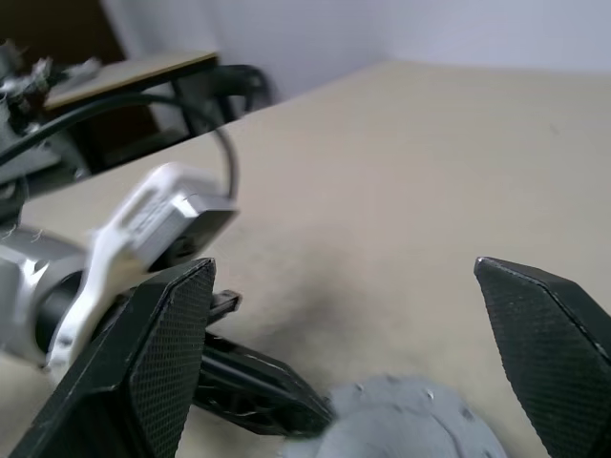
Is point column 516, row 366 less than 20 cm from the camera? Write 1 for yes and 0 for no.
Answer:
1
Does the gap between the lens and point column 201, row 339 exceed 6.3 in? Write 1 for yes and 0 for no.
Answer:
0
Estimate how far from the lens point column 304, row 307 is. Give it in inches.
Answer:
I'd say 9.9 in.
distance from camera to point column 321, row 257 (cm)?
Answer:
29.2 cm from the camera.
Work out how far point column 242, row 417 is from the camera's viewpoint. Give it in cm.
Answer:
Estimated at 15.0 cm.
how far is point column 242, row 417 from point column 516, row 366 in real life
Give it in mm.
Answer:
The distance is about 108 mm.
